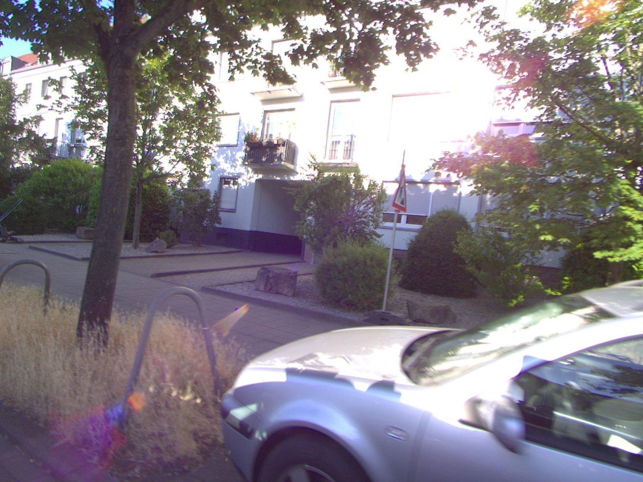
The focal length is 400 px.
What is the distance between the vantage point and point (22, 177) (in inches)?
844

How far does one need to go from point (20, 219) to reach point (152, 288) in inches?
450

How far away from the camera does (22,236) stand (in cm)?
1506

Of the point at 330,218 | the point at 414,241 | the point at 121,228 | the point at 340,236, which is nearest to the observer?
the point at 121,228

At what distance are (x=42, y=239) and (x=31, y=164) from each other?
11.2m

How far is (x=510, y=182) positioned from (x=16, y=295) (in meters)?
9.56

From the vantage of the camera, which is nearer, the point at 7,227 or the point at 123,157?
the point at 123,157

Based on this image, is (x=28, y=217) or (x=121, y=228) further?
(x=28, y=217)

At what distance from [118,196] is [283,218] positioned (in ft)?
53.3

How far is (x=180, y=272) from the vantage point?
34.2 ft

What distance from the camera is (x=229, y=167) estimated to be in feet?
60.8

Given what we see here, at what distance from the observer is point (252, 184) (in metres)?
17.8

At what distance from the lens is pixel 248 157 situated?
55.9ft

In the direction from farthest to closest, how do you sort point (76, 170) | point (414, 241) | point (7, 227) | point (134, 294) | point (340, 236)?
1. point (76, 170)
2. point (7, 227)
3. point (414, 241)
4. point (340, 236)
5. point (134, 294)

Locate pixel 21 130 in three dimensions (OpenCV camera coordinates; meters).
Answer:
(-17.08, -6.03, 22.12)

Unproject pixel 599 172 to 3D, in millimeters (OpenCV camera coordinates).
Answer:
(3875, -918, 5702)

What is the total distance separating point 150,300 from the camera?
23.1ft

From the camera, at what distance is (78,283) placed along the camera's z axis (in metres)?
7.79

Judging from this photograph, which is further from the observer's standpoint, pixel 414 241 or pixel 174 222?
pixel 174 222

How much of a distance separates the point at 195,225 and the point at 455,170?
11746mm

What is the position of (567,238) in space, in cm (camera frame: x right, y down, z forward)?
(412, -4, 682)

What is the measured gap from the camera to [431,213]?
45.4ft

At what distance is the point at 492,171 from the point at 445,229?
4582 millimetres
